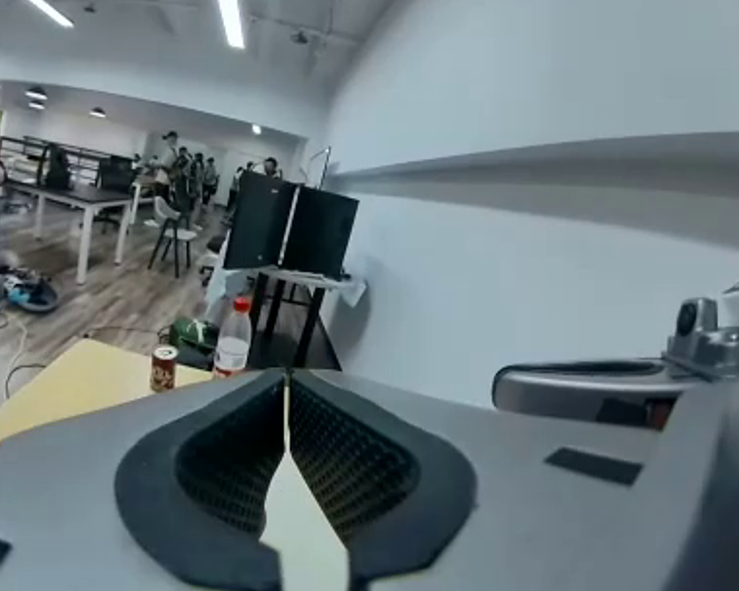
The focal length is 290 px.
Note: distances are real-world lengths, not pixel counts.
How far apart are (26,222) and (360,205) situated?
4.085 metres

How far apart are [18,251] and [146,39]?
3779 millimetres

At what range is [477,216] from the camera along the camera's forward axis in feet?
3.825

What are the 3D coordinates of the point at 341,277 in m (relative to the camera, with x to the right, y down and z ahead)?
(-0.166, -0.108, 1.784)

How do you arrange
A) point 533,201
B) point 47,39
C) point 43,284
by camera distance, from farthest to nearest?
point 47,39
point 43,284
point 533,201

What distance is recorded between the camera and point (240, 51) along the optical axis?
315.2 centimetres

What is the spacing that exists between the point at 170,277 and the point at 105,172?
5.890 feet

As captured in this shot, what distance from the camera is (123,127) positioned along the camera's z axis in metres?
3.247

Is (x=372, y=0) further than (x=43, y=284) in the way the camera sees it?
Yes

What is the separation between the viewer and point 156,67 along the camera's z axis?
2.751 m

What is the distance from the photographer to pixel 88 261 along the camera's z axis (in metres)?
2.034

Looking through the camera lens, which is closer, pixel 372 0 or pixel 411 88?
pixel 411 88

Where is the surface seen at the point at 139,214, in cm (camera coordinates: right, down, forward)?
(-408.7, -130.8, 404.7)

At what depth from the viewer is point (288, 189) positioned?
55.50 inches

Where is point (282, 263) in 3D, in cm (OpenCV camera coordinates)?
(-47.4, -17.0, 157.9)

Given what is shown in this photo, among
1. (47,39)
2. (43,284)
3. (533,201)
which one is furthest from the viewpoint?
(47,39)

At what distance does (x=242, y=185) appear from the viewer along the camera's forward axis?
108.4 cm

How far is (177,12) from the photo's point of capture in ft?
7.148

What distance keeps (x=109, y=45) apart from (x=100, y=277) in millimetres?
4006

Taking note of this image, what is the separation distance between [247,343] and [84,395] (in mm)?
341

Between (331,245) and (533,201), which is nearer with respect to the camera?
(533,201)

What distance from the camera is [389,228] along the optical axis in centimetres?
187.7

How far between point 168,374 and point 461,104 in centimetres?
132.3
